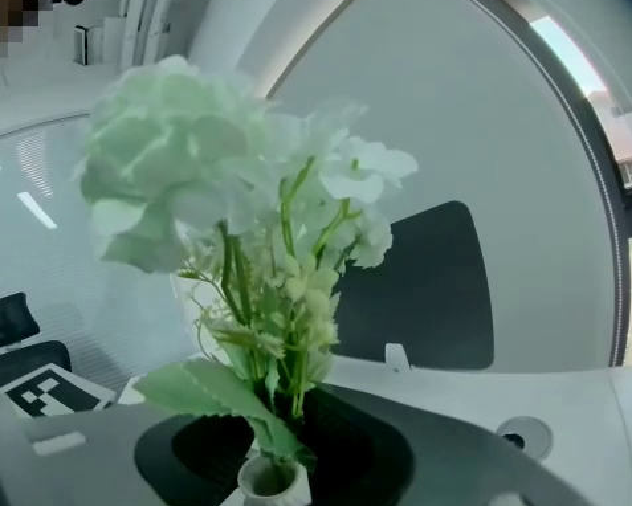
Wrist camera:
How far back from the lens is the surface at 125,298, in centimeters?

About 65.4 cm.

For the surface at 182,325 and the surface at 374,334, how much farther from the camera is the first, in centimeters?

About 44.6 cm.

I want the depth gap: how far behind the surface at 350,296 is the surface at 138,351, in centimeters?

About 24.7 cm.

